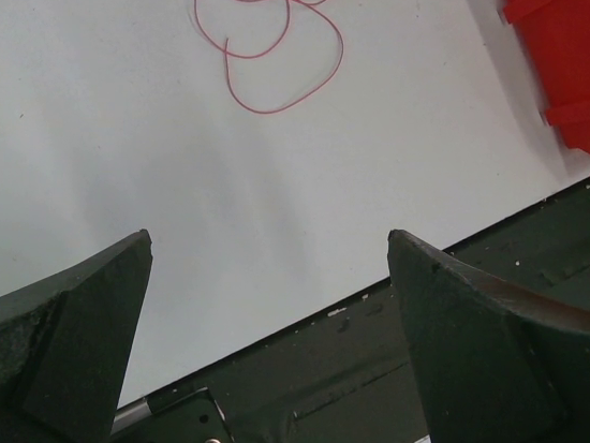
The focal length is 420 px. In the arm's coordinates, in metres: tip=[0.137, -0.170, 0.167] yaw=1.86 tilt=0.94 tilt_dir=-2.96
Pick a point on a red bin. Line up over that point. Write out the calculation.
Red bin: pixel (559, 8)
Spot straight below the gripper: (239, 226)
Gap right in the picture ≈ 0.225 m
Gap up in the picture ≈ 0.154 m
Picture right, in the arm's axes = (cos(yaw), sin(yaw)) = (cos(1.86), sin(1.86)) = (-0.285, 0.958)
Picture up, in the arm's axes = (-sin(yaw), cos(yaw)) = (-0.958, -0.285)
Move = gap right × picture right + gap up × picture up = 0.225 × (-0.285, 0.958) + 0.154 × (-0.958, -0.285) = (-0.212, 0.172) m
New position = tip + move = (0.137, -0.170) + (-0.212, 0.172) = (-0.075, 0.002) m
Length of the move = √((-0.212)² + 0.172²) = 0.273 m
Lined up before moving (within 0.02 m)? 0.273 ≥ 0.02, so no
